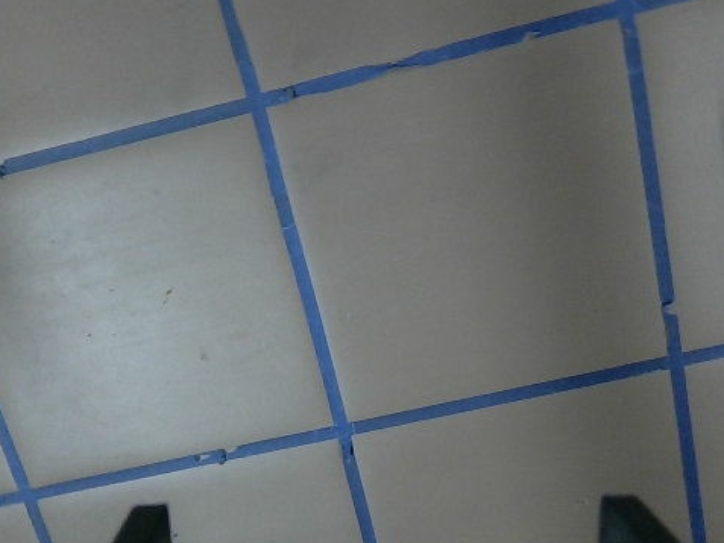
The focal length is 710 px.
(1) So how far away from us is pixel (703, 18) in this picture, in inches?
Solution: approximately 17.4 inches
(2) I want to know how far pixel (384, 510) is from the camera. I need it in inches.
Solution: approximately 20.9 inches
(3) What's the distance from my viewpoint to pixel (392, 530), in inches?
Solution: approximately 21.1 inches
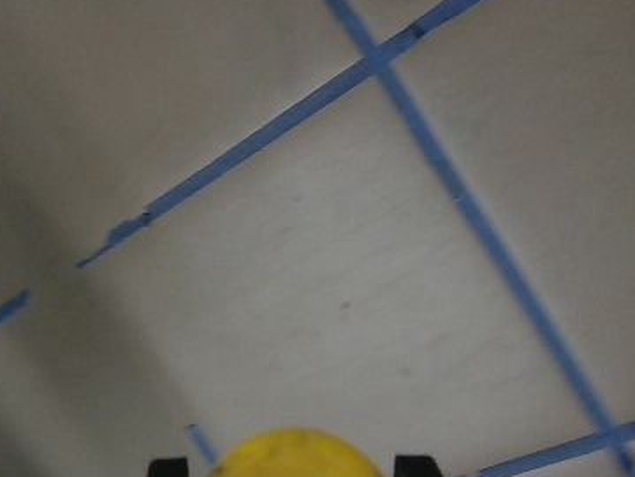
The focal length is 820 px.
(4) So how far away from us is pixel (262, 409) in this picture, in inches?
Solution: approximately 21.1 inches
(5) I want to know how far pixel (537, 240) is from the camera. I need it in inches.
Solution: approximately 17.1 inches
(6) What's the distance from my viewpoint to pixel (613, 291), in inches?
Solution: approximately 17.0 inches
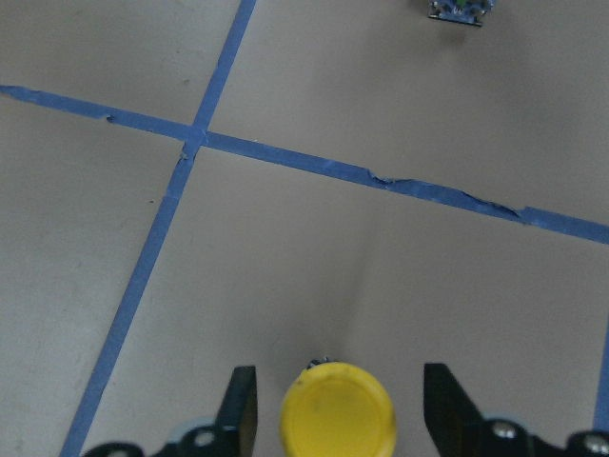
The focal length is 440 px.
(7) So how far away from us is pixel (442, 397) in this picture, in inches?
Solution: approximately 5.2 inches
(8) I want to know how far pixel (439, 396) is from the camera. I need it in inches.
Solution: approximately 5.4 inches
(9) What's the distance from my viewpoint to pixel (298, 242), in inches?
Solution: approximately 9.3 inches
